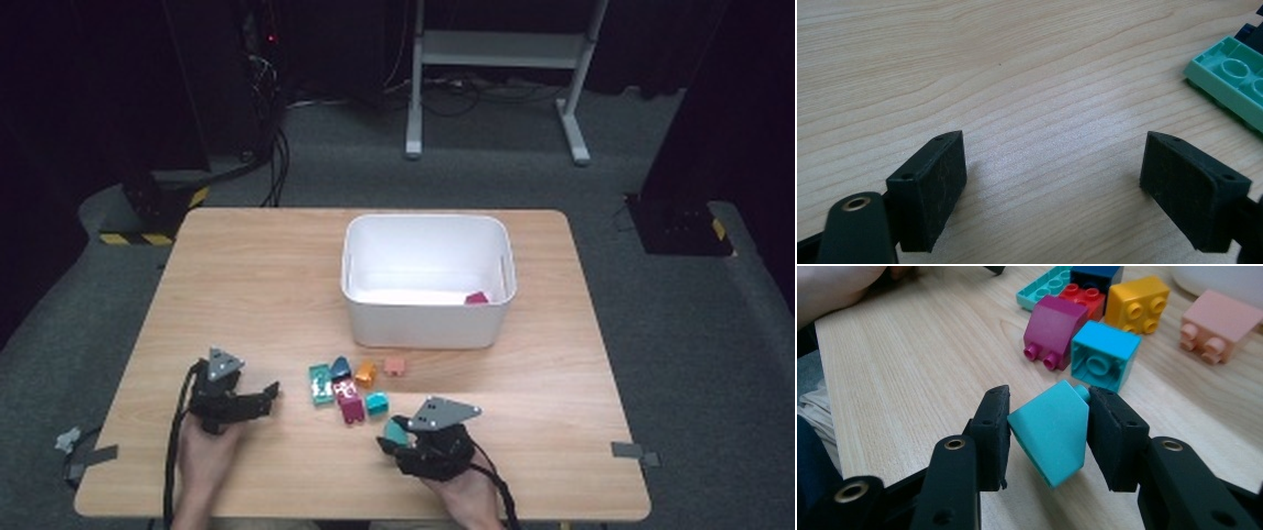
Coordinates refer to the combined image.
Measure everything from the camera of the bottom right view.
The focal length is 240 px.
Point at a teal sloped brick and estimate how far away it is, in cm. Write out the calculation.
Pixel: (1052, 428)
Edge pixels: (1039, 395), (1083, 461)
Apparent size = sqrt((1083 - 1039)^2 + (461 - 395)^2) = 79 px
Physical size: about 3.0 cm
Depth = focal length * physical size / apparent size = 240 * 3.0 / 79 = 9.1 cm
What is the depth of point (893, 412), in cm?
15.6
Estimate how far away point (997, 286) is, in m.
0.23
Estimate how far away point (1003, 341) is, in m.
0.18
